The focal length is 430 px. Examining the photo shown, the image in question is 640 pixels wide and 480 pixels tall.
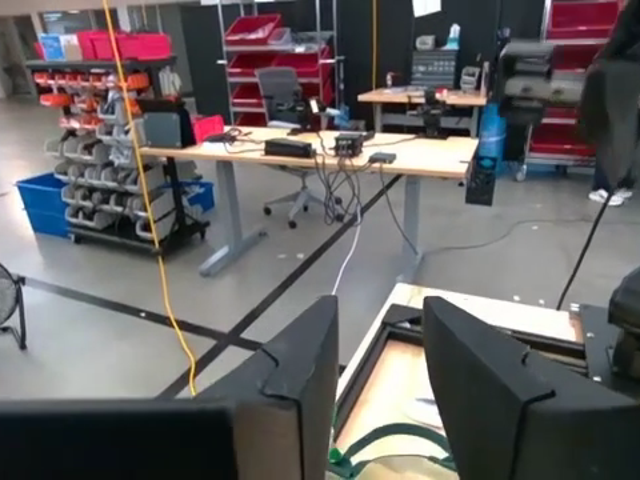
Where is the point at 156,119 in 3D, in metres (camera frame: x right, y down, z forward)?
(-0.886, -0.658, 2.399)

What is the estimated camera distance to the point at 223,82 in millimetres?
5146

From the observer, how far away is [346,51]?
185.69 inches

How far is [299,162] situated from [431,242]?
1289mm

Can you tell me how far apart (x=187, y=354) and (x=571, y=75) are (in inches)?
79.48

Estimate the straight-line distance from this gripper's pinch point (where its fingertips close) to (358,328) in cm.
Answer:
209.5

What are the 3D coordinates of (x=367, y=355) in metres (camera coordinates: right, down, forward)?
(0.075, 0.181, 0.674)

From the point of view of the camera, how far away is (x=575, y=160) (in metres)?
3.869

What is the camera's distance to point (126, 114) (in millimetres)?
2490

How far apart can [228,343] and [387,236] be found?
143.3 cm

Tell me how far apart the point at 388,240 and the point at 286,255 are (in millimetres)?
723

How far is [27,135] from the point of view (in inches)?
213.67

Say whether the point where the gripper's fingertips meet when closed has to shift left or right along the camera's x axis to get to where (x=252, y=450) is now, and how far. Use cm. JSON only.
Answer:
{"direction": "left", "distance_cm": 2.3}

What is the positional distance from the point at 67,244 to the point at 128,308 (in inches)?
45.79

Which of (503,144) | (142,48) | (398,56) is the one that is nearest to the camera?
(142,48)

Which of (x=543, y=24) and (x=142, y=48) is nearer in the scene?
(x=142, y=48)

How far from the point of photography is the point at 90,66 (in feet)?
8.348

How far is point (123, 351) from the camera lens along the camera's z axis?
2.076 metres

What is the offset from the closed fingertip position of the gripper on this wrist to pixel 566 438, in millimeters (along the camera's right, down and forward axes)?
(12, 3, -61)

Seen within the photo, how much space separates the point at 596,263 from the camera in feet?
8.632

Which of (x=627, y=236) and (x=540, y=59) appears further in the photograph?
(x=627, y=236)

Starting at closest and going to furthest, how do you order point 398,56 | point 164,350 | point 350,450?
point 350,450, point 164,350, point 398,56

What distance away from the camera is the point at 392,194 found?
3.808m

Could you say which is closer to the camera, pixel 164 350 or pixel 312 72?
pixel 164 350

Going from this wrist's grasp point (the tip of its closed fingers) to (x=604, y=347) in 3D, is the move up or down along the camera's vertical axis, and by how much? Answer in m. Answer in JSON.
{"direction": "down", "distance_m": 0.145}

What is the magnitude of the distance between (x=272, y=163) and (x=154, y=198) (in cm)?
100.6

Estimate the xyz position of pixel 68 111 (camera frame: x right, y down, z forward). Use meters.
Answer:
(-1.653, -0.849, 2.923)
